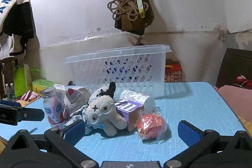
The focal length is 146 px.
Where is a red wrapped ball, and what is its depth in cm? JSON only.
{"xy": [151, 126], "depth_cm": 19.6}
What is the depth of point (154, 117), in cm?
20.7
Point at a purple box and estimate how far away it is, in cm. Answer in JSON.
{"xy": [128, 110], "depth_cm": 22.5}
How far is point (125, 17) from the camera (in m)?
0.88
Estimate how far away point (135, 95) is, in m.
0.28
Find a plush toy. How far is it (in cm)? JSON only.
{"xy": [104, 112], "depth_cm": 20.5}
